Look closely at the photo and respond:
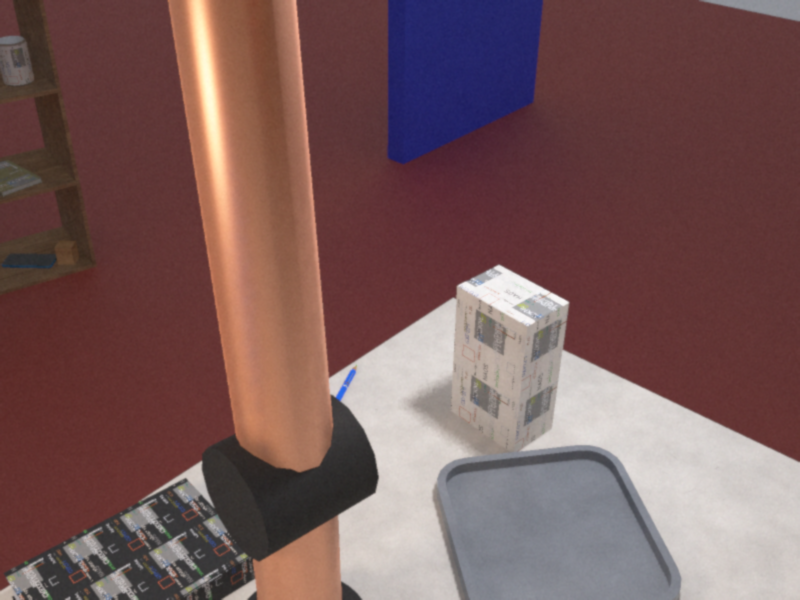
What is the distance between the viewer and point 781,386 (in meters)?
2.212

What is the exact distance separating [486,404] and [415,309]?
154.6 centimetres

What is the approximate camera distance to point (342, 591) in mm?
741

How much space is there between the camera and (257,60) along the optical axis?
45.2 centimetres

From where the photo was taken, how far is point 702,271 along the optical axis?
104.36 inches

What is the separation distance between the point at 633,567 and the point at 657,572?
0.81 inches

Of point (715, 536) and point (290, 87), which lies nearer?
point (290, 87)

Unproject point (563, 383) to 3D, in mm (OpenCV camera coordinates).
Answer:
(182, 93, 1023)

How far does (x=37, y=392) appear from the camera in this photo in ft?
7.103

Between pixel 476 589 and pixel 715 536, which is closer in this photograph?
pixel 476 589

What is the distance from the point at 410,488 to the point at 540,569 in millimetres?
150

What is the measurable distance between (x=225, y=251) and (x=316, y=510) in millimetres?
189

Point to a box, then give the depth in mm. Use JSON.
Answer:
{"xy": [507, 356], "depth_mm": 876}

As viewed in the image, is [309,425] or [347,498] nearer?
[309,425]

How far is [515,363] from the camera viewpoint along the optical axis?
2.858 ft

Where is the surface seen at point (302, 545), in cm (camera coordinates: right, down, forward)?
(-6.6, 16.6, 62.0)

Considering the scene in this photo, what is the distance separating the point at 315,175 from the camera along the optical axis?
3.150 m

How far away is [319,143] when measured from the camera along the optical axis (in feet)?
11.068
